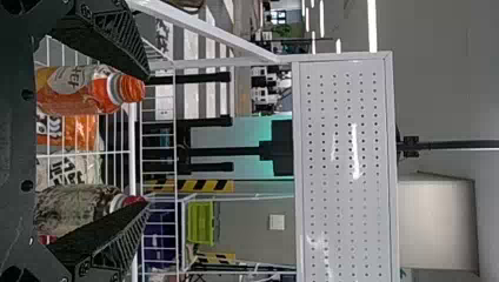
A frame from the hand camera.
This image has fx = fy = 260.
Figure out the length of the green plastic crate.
29.7 cm
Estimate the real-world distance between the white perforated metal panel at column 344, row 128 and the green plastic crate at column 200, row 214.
158.8 cm
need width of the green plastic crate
18.7 cm
